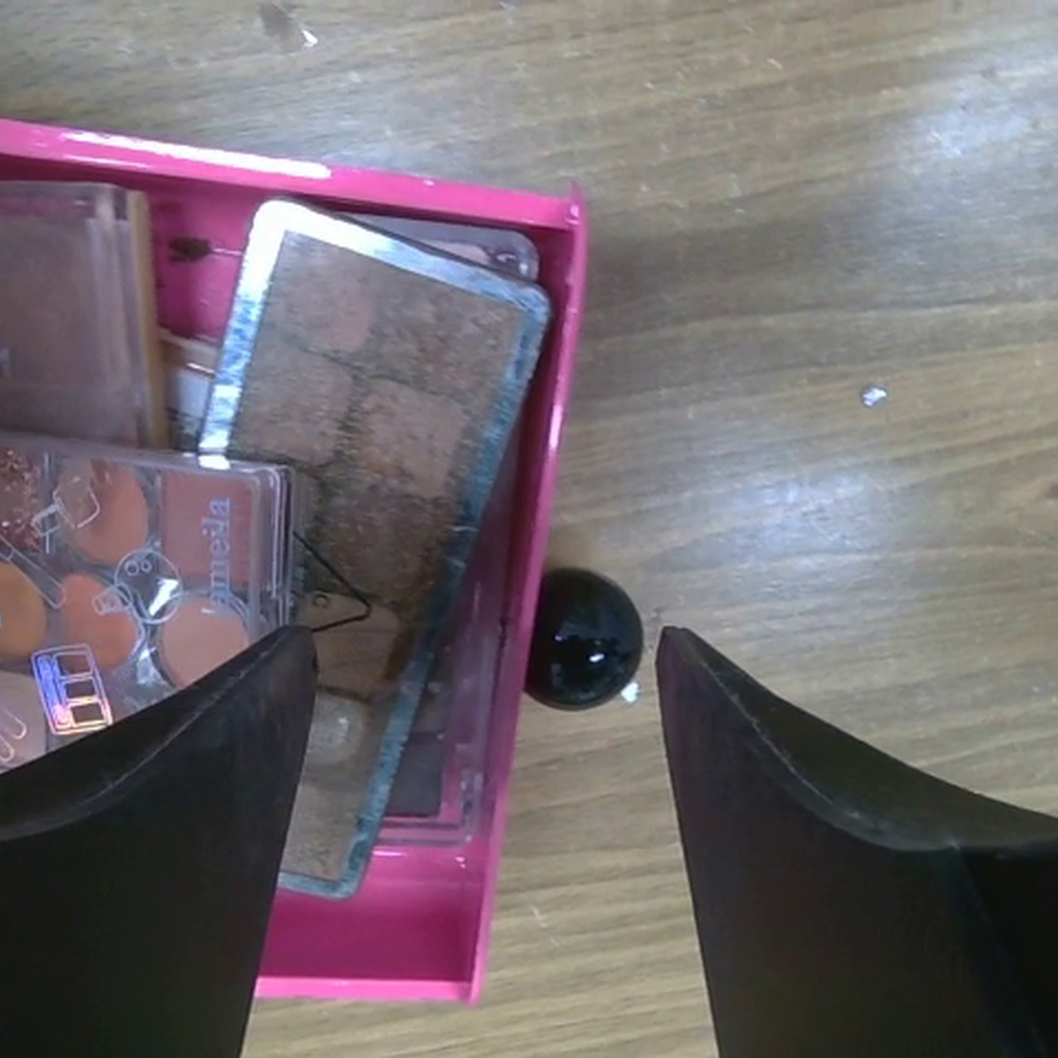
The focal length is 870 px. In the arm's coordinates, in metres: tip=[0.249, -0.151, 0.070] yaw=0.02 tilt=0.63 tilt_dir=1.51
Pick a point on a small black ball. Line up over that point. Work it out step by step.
Small black ball: pixel (587, 644)
Where the gripper would land: (482, 601)
Error right in the picture ≈ 0.021 m
Error up in the picture ≈ -0.008 m
Picture right, in the arm's axes = (cos(yaw), sin(yaw)) = (cos(0.02), sin(0.02)) = (1.000, 0.020)
Picture up, in the arm's axes = (-sin(yaw), cos(yaw)) = (-0.020, 1.000)
Move = error right × picture right + error up × picture up = 0.021 × (1.000, 0.020) + (-0.008) × (-0.020, 1.000) = (0.021, -0.008) m
Target = tip + move = (0.249, -0.151) + (0.021, -0.008) = (0.270, -0.159) m
Distance to move = √(0.021² + (-0.008)²) = 0.022 m
Already lined up (within 0.02 m)? 0.022 ≥ 0.02, so no
